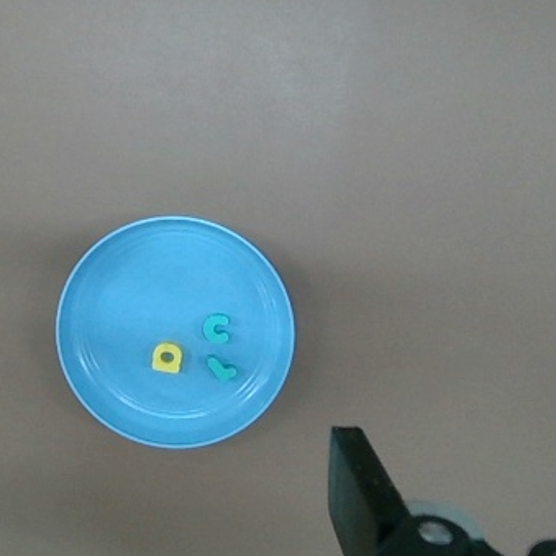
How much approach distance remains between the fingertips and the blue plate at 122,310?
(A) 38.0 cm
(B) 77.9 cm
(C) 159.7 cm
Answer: (A)
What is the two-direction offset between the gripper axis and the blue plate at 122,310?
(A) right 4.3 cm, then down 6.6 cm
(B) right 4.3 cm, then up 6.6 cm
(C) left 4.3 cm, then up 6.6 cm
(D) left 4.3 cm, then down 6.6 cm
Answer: (D)
